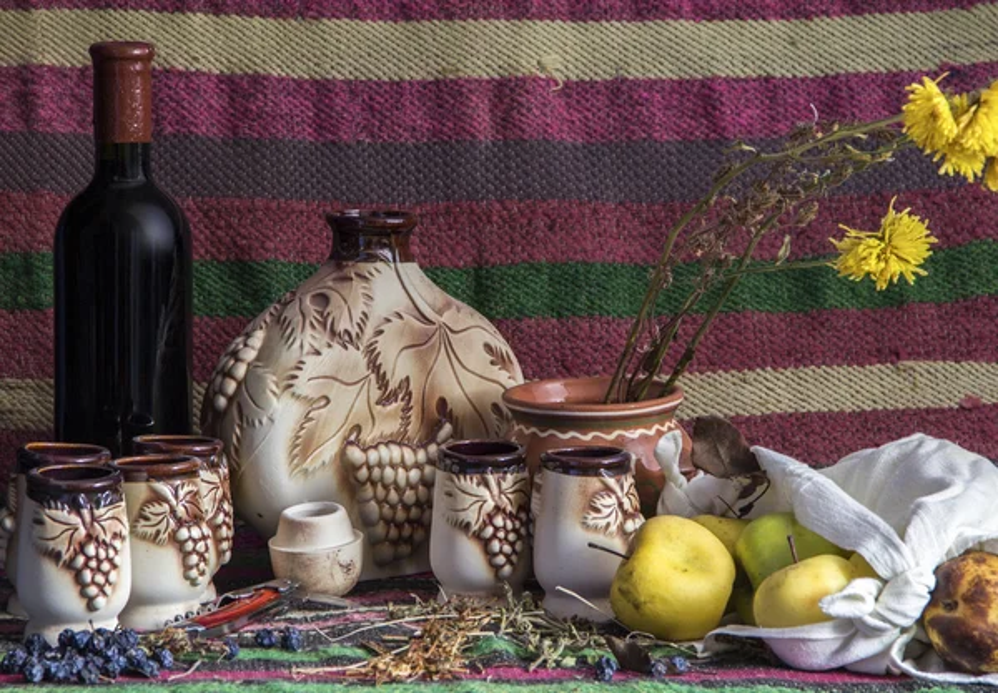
(1) What would a ruler say the brown rimmed cup at [74, 549] is, lengthwise?
a. 3.5 inches
b. 26.9 inches
c. 6.9 inches
d. 13.6 inches
Solution: a.
(2) Any idea how wide the dark wine bottle is?
a. 2.9 inches
b. 4.4 inches
c. 6.8 inches
Solution: a.
(3) Could you tell me the width of the clay pot at [358, 393]?
a. 11.8 inches
b. 22.4 inches
c. 6.2 inches
d. 3.3 inches
Solution: c.
(4) the brown rimmed cup at [74, 549] how wide
a. 2.1 inches
b. 4.4 inches
Solution: a.
(5) Tell me the distance between the camera and the dark wine bottle.
a. 178.9 inches
b. 90.1 inches
c. 45.4 inches
Solution: c.
